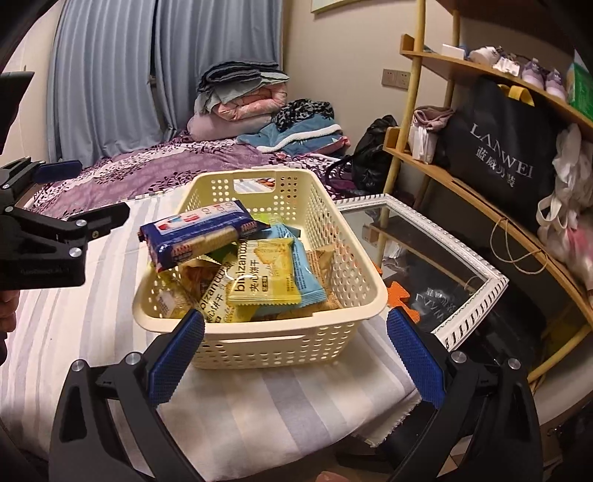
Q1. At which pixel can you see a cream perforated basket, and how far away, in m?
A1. column 344, row 237, 0.231 meters

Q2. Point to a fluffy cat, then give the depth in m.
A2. Not found

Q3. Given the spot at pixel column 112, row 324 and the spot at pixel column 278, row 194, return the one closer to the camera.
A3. The spot at pixel column 112, row 324

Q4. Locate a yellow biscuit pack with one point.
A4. column 265, row 275

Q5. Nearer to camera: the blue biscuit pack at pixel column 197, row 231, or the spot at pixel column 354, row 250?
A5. The blue biscuit pack at pixel column 197, row 231

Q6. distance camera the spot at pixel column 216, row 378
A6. 0.188 meters

